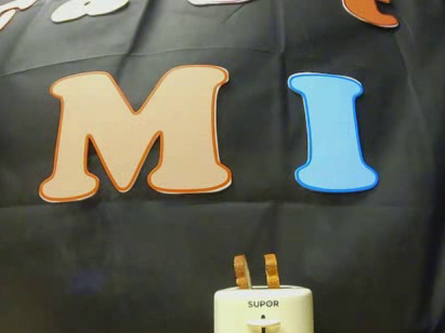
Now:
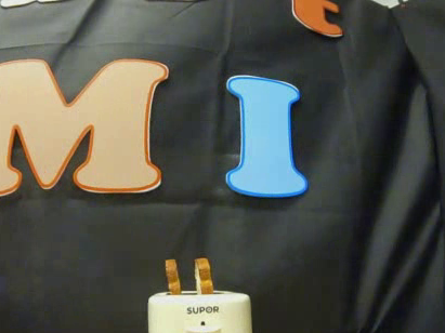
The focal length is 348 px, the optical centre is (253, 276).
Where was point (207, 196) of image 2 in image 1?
[278, 193]
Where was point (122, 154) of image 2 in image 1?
[192, 156]
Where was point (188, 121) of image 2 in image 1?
[254, 121]
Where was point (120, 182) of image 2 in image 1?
[193, 182]
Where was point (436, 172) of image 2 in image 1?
out of view
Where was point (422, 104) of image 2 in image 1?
out of view
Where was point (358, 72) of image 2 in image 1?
[420, 62]
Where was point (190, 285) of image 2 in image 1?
[259, 281]
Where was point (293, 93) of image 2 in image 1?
[356, 87]
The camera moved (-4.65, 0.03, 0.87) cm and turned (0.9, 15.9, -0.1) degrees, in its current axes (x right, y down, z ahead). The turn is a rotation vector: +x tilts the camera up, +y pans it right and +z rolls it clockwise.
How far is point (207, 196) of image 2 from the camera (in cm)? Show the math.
Same point in image 1: (278, 193)
Lens distortion: too large to triangulate
Depth by eye: about 64.7 cm
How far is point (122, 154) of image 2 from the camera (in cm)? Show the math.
Same point in image 1: (192, 156)
Lens distortion: too large to triangulate
Depth by eye: about 58.1 cm
